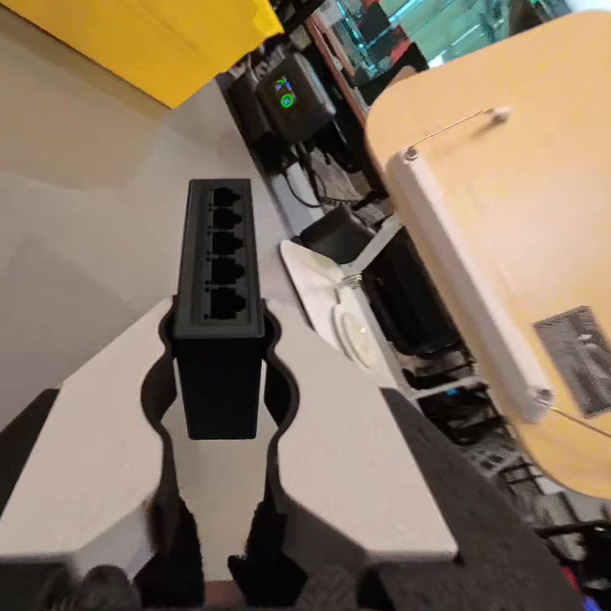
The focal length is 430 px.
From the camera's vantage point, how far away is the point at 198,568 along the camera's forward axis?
0.162 m

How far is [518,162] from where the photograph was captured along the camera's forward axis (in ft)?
1.243

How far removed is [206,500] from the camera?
7.29 inches

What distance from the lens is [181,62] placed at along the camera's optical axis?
1.063 feet

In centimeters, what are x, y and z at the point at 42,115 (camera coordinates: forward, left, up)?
(21.6, 14.1, 10.0)

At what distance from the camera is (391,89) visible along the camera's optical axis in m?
0.395

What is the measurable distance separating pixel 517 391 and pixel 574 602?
26.8 centimetres

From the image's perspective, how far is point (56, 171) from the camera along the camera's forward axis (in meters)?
0.205

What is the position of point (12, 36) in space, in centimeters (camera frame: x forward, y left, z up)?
(22.7, 16.4, 14.8)

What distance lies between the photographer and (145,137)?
0.304 meters

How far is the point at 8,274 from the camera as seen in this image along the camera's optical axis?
15.2cm

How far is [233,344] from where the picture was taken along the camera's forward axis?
0.113 meters

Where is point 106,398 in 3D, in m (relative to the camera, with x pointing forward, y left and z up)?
(0.083, 0.043, -0.020)
